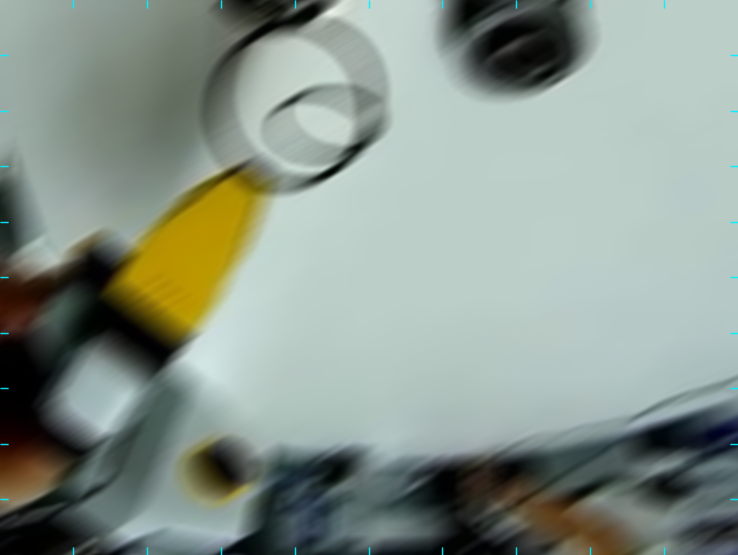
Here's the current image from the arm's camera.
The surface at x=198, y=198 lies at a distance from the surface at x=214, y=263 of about 2 cm.
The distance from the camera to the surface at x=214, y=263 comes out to 15 cm.
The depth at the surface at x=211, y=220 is 15 cm.
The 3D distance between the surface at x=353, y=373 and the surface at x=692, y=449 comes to 235 cm.
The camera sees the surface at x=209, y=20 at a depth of 18 cm.
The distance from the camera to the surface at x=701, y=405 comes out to 104 cm.
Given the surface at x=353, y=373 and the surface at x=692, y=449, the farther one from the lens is the surface at x=692, y=449.
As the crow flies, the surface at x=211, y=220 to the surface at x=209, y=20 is 8 cm.
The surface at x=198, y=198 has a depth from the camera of 15 cm.
